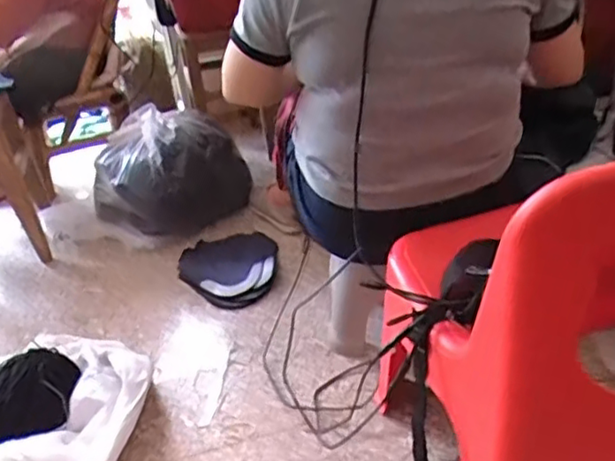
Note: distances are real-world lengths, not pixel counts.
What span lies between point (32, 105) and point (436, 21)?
1386mm

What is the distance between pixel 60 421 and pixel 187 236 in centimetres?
67.9

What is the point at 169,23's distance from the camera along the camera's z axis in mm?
1923

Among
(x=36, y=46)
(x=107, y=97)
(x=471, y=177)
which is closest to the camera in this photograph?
(x=471, y=177)

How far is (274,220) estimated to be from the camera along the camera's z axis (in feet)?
5.630

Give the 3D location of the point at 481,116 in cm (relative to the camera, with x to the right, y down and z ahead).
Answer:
(26.3, -17.4, 98.8)

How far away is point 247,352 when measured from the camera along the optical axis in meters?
1.292

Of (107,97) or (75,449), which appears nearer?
(75,449)

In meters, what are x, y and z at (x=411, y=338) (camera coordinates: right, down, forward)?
(0.138, 0.144, 0.864)

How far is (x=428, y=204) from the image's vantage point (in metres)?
1.040

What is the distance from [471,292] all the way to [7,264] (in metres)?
1.333

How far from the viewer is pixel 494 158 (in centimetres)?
103.4

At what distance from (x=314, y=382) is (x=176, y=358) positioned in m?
0.289

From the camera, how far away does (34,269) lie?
1.677m

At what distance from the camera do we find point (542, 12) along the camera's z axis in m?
1.009

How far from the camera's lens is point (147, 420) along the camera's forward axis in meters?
1.172

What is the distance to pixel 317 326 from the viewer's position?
1351mm

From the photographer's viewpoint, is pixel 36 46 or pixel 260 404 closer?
pixel 260 404

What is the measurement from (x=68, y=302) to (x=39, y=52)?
2.486 ft

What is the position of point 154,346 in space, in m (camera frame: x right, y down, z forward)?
(-0.314, 0.238, 1.334)

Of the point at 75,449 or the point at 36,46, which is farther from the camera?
the point at 36,46

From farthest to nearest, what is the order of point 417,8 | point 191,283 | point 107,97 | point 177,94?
1. point 177,94
2. point 107,97
3. point 191,283
4. point 417,8

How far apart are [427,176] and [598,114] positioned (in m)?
1.412
